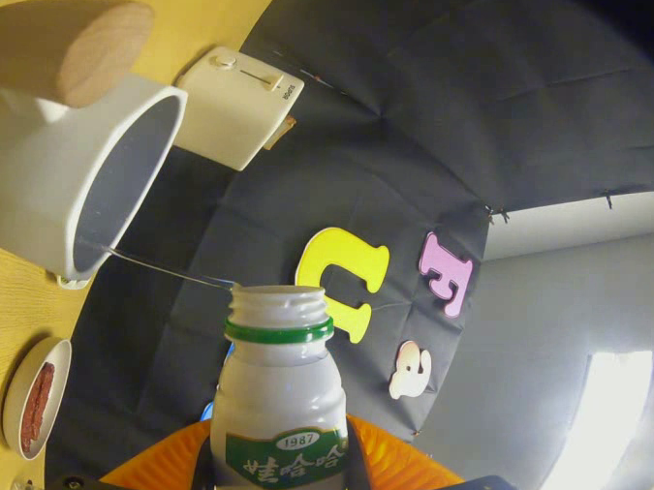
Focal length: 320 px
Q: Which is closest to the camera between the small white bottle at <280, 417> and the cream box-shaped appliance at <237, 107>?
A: small white bottle
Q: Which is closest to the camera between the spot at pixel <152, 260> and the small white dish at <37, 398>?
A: small white dish at <37, 398>
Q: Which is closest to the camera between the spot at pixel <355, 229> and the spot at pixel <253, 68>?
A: spot at pixel <253, 68>
